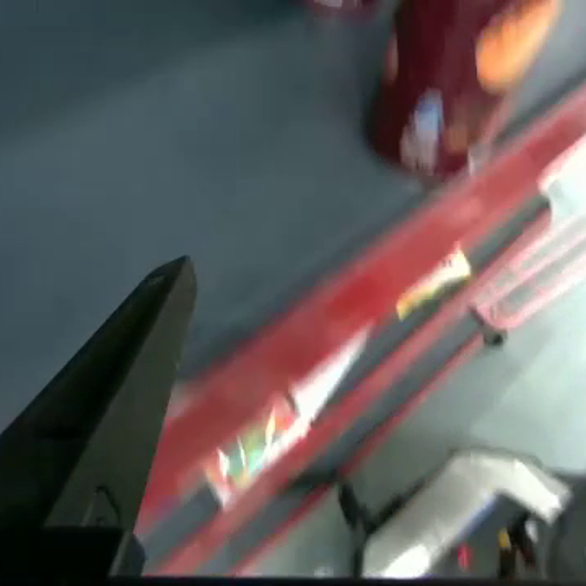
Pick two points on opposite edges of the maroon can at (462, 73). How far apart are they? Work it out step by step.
True size ≈ 5.3 cm
Edge pixels: (394, 32), (503, 97)
Size in the image = sqrt((503 - 394)^2 + (97 - 32)^2) = 127 px
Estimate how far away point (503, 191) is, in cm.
30.1
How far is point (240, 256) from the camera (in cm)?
23.2
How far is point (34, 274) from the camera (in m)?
0.21
